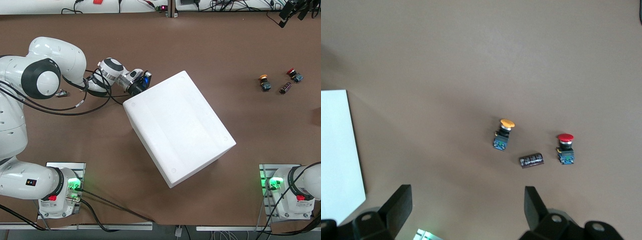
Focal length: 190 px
Q1. In 3D, how far are the fingertips from the yellow-orange-capped button at (502, 135)?
A1. 36.3 cm

Q2. In 3D, how far are the fingertips from the red-capped button at (566, 149)?
A2. 41.9 cm

